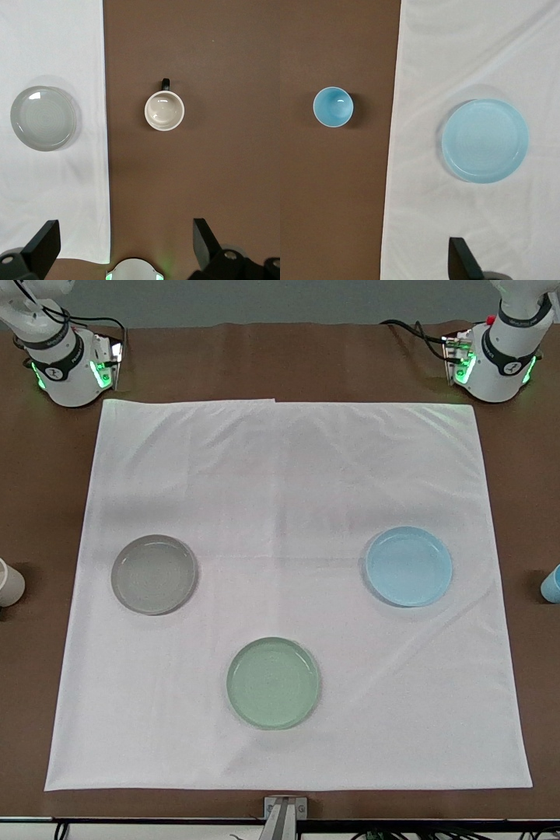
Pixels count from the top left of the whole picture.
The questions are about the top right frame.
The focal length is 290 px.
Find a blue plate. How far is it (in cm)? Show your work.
Position in the image: (485, 141)
Edge pixels: (441, 141), (528, 141)
Apparent size = 528 − 441 = 87 px
Real size ≈ 18.7 cm
Depth = focal length × real size ÷ apparent size = 290 × 18.7 ÷ 87 = 62.3 cm
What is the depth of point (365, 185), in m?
0.650
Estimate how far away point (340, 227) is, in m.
0.668
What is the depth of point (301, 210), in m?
0.664
